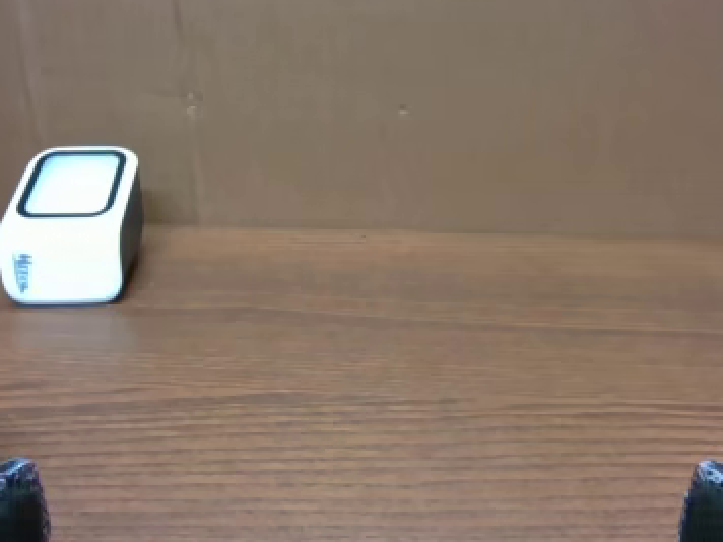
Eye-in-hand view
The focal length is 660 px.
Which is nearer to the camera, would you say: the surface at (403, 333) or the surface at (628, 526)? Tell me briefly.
Should be the surface at (628, 526).

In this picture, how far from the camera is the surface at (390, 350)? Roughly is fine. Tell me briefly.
0.46 m.

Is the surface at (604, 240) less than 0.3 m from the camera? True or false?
false

